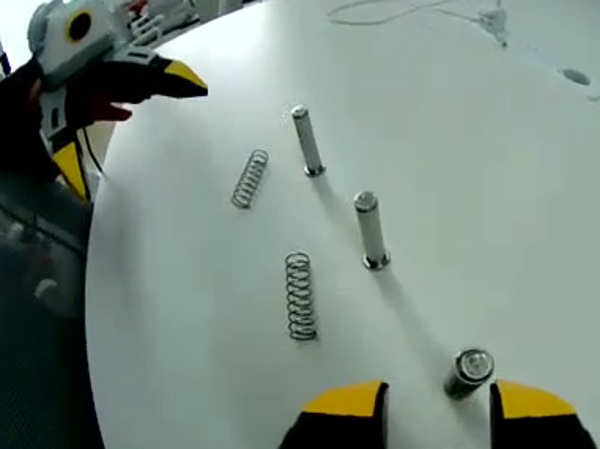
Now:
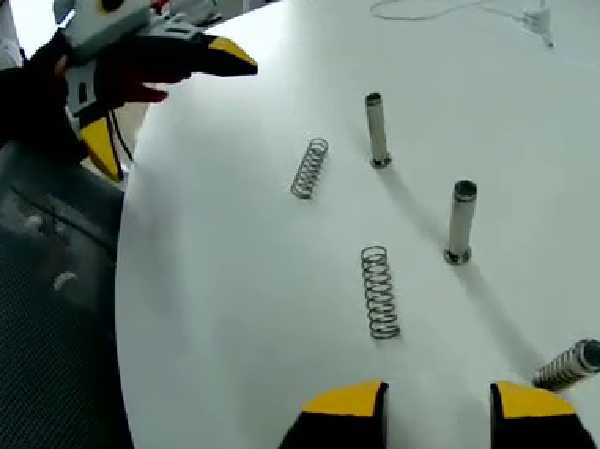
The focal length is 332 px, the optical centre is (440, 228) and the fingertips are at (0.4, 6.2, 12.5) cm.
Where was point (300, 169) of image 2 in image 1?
[240, 180]
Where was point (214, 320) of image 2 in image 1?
[168, 323]
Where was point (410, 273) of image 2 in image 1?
[331, 278]
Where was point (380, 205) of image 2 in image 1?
[311, 213]
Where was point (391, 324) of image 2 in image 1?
[309, 327]
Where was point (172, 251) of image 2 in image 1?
[135, 259]
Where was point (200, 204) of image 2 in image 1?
[159, 213]
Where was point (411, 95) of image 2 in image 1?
[366, 98]
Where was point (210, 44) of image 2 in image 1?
[165, 69]
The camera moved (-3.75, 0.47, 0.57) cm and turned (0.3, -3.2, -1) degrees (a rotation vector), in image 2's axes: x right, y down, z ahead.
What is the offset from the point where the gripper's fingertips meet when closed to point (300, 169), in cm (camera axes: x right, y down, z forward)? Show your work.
Match in image 1: (240, 180)
Lens distortion: too large to triangulate
Estimated depth ≈ 22.2 cm
Right of the camera ≈ -10.1 cm
Down from the camera ≈ -4.3 cm
From the fingertips = (right, down, depth) − fingertips = (-10.1, -4.3, 22.2) − (0.4, 6.2, 12.5) = (-10.5, -10.5, 9.7) cm
Between the fingers? no
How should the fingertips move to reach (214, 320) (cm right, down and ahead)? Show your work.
Match in image 1: (168, 323)
Lens distortion: too large to triangulate
Estimated depth ≈ 16.3 cm
Right of the camera ≈ -13.8 cm
Down from the camera ≈ 5.6 cm
From the fingertips = (right, down, depth) − fingertips = (-13.8, 5.6, 16.3) − (0.4, 6.2, 12.5) = (-14.2, -0.6, 3.8) cm
Between the fingers? no
